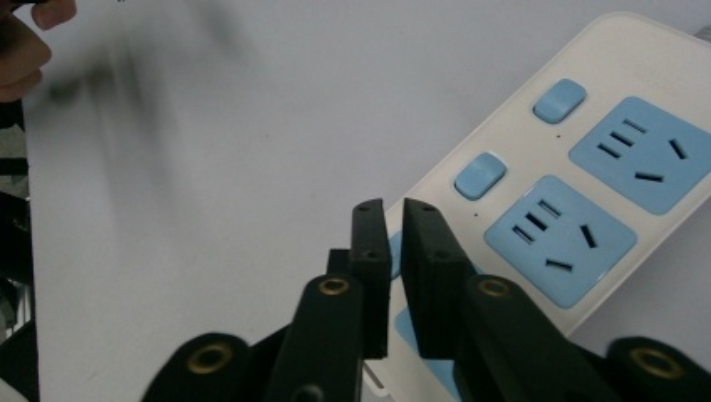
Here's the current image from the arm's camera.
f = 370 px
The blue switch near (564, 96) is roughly 1.1 centimetres across.
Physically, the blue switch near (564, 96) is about 1.8 centimetres in length.
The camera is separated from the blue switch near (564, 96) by 13.4 centimetres.
